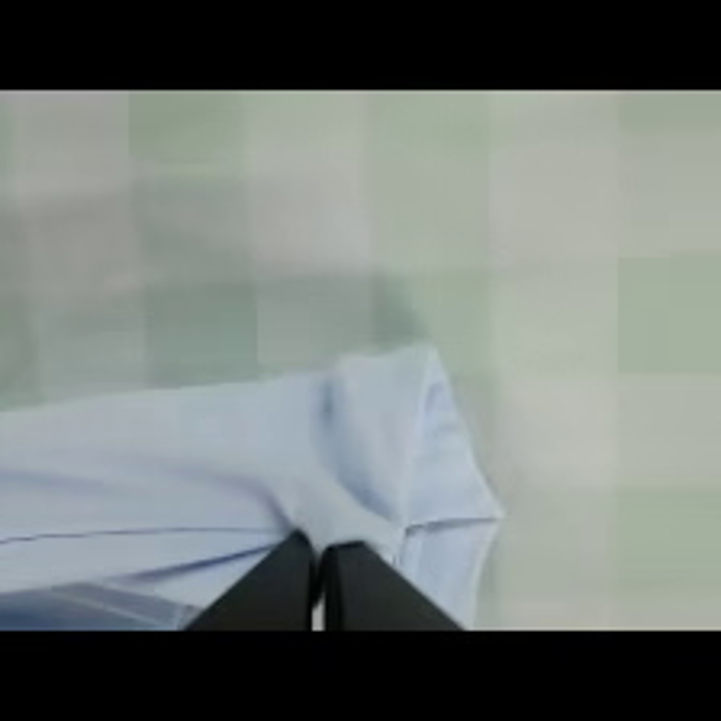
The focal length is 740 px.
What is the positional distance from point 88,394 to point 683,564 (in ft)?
0.73

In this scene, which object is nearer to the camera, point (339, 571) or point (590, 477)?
point (339, 571)

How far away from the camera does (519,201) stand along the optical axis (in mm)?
246

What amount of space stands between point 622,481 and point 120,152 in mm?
209

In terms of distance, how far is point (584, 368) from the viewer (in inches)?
10.02

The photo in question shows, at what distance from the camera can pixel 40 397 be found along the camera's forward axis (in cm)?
26.8

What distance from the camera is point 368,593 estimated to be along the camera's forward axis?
147 millimetres

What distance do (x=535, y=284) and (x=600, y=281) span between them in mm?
21

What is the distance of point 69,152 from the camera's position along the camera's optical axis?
0.25m

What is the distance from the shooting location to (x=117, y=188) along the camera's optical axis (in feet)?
0.84

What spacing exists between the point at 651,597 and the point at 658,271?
0.12 meters

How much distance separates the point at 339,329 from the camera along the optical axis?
0.845ft

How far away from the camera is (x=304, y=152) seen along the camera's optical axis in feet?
0.82

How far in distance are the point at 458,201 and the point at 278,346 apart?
0.08m

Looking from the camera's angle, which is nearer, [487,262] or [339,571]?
[339,571]

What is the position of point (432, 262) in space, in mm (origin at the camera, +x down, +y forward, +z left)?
(-47, 252, -41)

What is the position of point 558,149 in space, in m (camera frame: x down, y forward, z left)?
(-0.083, 0.243, -0.081)

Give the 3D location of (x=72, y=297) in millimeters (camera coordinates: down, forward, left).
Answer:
(-36, 261, 85)

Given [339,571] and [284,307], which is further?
[284,307]

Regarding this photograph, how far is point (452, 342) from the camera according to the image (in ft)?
0.84
